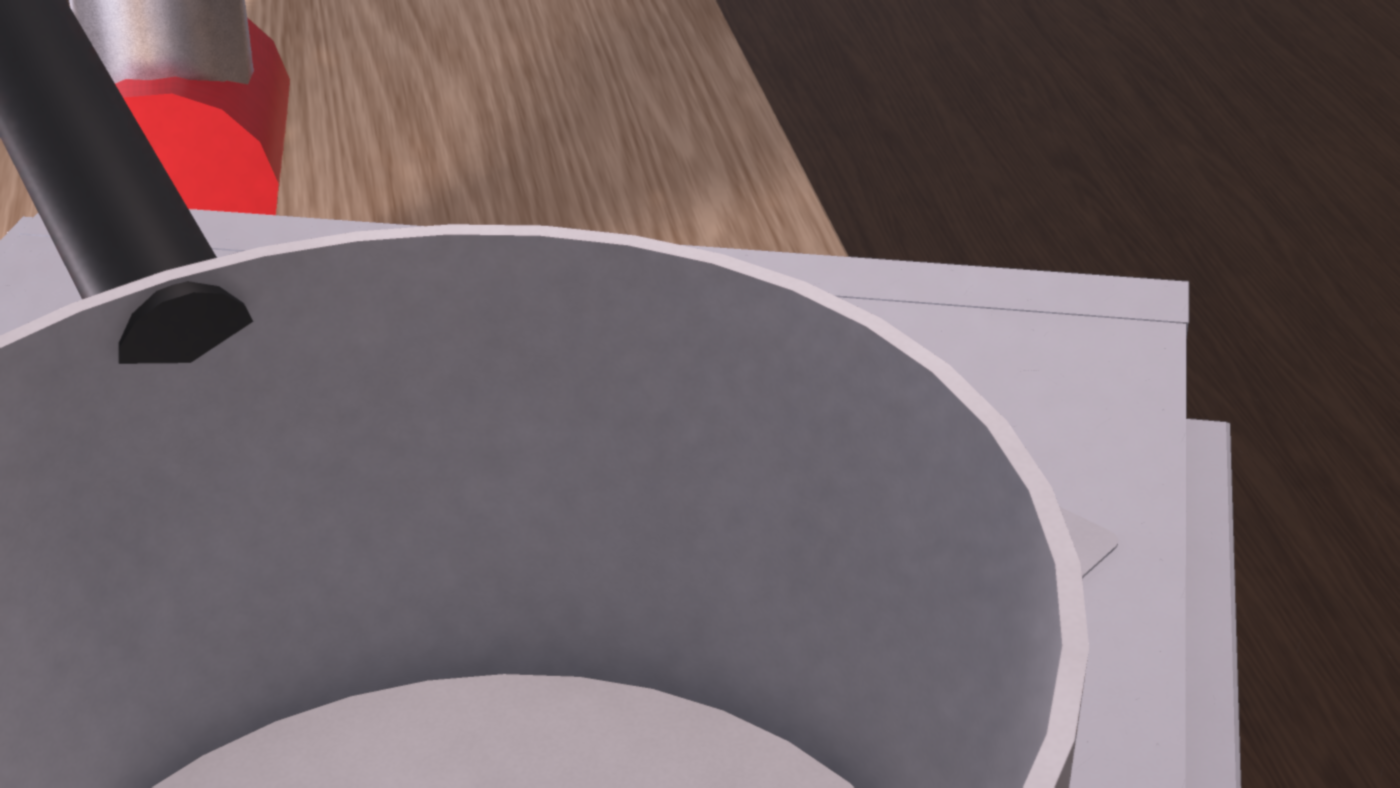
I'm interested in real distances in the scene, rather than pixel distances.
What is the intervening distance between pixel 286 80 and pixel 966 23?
200.5 centimetres

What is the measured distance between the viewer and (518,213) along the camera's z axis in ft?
3.866

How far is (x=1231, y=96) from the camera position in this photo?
2.652 meters

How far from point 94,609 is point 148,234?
0.199 feet

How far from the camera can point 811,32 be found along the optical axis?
286.9cm

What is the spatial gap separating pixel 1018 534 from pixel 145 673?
154 millimetres

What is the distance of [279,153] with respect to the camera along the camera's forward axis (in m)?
0.940

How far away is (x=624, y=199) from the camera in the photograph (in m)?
1.188

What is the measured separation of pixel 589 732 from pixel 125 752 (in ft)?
0.257

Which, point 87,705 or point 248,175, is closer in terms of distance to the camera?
point 87,705

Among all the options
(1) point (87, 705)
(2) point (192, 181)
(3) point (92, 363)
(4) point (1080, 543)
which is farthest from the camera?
(2) point (192, 181)

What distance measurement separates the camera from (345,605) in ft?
1.108

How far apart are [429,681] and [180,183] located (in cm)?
61.5

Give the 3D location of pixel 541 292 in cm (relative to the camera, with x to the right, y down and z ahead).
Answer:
(-2.5, -1.6, 30.6)

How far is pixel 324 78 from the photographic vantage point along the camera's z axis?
1341 mm

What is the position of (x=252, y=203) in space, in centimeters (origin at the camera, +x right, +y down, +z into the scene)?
(-21.3, -9.1, 92.5)

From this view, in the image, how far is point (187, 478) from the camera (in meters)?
0.311

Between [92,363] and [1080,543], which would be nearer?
[92,363]

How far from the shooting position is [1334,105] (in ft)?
8.593

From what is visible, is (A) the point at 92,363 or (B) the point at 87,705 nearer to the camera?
(A) the point at 92,363

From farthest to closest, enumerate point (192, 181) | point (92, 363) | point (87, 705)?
1. point (192, 181)
2. point (87, 705)
3. point (92, 363)

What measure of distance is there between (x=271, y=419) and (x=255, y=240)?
0.611 feet

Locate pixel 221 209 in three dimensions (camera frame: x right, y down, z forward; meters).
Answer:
(-0.228, -0.088, 0.925)
